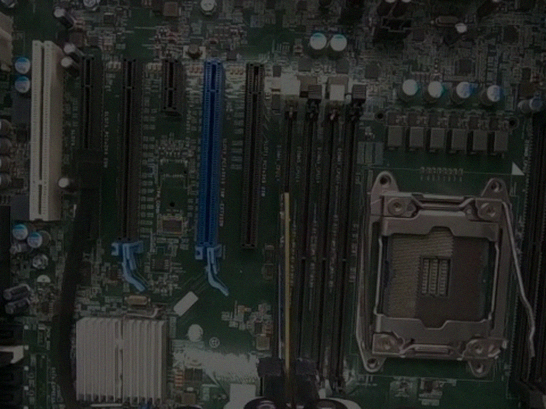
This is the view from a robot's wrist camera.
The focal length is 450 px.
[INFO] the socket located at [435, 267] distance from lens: 23 centimeters.
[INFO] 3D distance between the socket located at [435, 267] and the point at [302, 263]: 7 centimeters.
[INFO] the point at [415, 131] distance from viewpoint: 22 centimeters.
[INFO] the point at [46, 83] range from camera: 21 centimeters.
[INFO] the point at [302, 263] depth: 23 centimeters.
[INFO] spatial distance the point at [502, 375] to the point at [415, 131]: 13 centimeters.
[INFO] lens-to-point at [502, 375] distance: 23 centimeters.
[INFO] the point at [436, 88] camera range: 22 centimeters.
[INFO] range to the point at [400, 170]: 23 centimeters.
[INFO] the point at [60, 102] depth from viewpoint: 23 centimeters.
